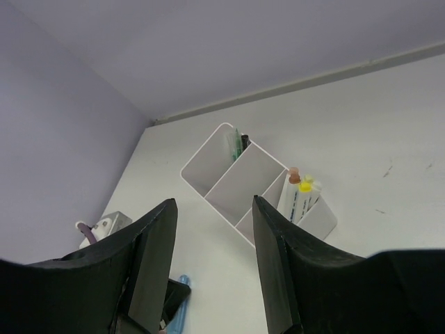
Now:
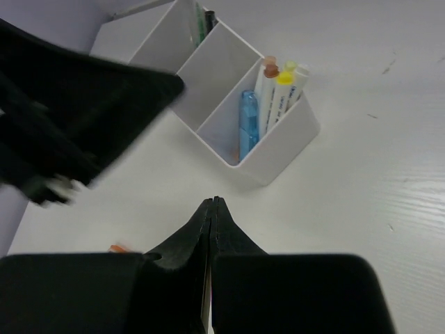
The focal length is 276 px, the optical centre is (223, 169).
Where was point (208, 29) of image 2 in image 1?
[243, 147]
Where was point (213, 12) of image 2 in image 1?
[247, 136]
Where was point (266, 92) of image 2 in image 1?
[290, 194]
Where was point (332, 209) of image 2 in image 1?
hidden
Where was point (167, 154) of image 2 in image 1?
[203, 241]
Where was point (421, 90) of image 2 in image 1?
[417, 190]
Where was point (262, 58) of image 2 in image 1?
[287, 169]
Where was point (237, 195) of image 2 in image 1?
hidden
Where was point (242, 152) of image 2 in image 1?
hidden
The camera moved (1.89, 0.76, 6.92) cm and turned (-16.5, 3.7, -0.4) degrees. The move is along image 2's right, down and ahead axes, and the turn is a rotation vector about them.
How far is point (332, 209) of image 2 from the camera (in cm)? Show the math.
Match in image 1: hidden, so can't triangulate
Depth by eye ≈ 26.0 cm
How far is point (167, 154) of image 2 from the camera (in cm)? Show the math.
Match in image 1: (203, 241)
Lens distortion: small
Without the rotation = (203, 241) rotated by (16.5, -3.7, 0.4) degrees = (186, 160)
Disparity in x = 186 − 167 = 19 px
Pixels from centre = 186 − 223 = -37 px
Depth = (focal length × move right − pixels from centre × move ahead) ÷ disparity = (276 × 1.89 − (-37) × 6.92) ÷ 19 = (521.64 − (-256.04)) ÷ 19 = 777.68 ÷ 19 = 40.9 cm
